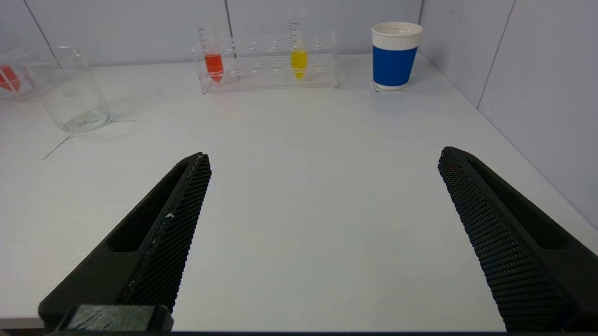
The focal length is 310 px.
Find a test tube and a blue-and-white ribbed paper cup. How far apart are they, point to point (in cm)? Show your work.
Test tube: at (297, 40), depth ≈ 49.8 cm
Blue-and-white ribbed paper cup: at (395, 35), depth ≈ 43.9 cm
Difference across the image ≈ 14.3 cm
Depth difference = 49.8 − 43.9 = 5.9 cm
Straight-line distance = √(difference across the image² + depth difference²) = √(14.3² + 5.9²) = 15.5 cm
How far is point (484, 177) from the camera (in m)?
0.098
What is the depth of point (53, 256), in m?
0.267
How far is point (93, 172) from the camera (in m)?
0.363
